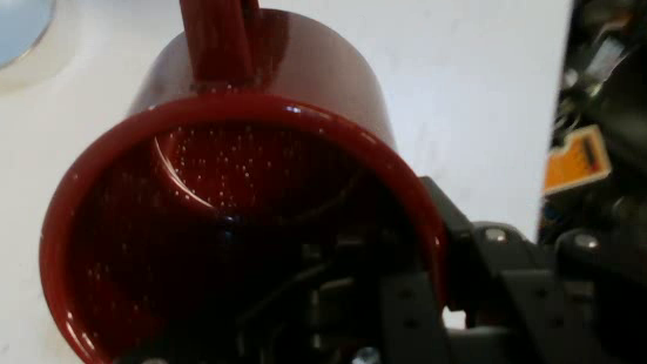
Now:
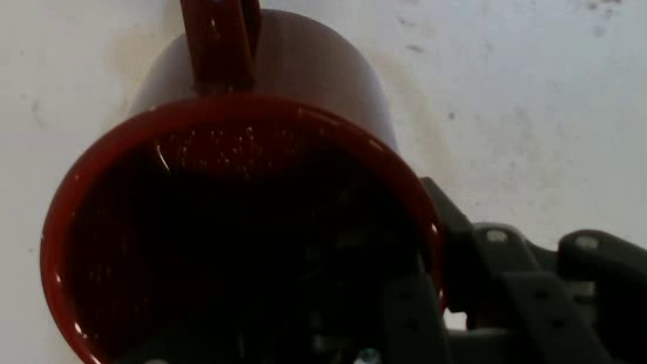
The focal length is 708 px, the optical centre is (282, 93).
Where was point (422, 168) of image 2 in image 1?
hidden
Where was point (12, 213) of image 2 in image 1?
out of view
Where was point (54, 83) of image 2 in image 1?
out of view
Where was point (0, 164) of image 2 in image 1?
out of view
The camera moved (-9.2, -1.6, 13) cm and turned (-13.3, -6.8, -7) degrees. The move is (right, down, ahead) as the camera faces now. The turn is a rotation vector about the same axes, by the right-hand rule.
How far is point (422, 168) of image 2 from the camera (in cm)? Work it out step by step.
Same point in image 1: hidden, so can't triangulate
Estimated depth ≈ 35.6 cm
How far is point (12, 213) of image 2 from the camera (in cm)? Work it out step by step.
Same point in image 1: out of view, so can't triangulate
Estimated depth ≈ 38.0 cm
